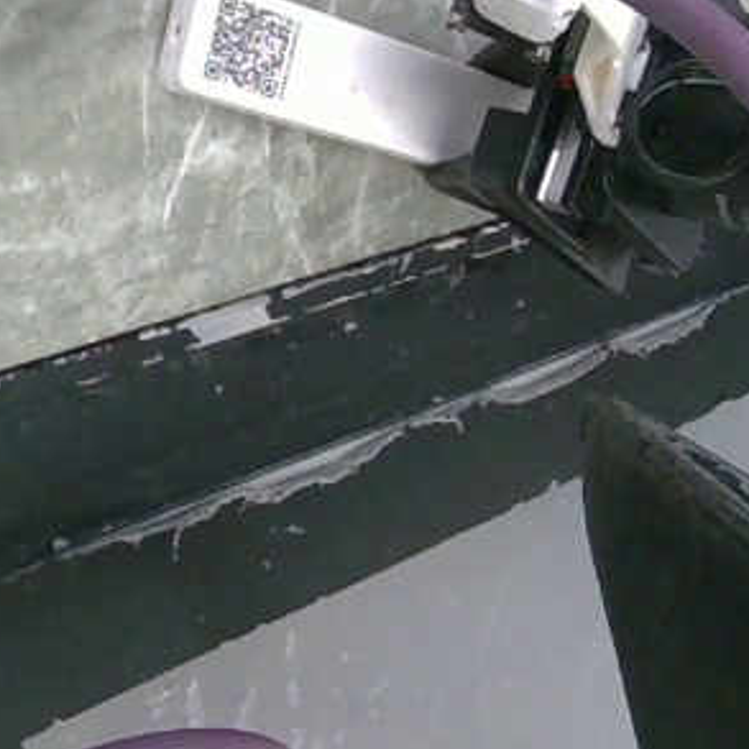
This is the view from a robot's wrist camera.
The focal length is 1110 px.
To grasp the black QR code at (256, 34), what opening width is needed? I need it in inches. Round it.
Around 1 in, I'd say.
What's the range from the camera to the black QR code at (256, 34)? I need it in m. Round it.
Somewhere near 0.34 m.
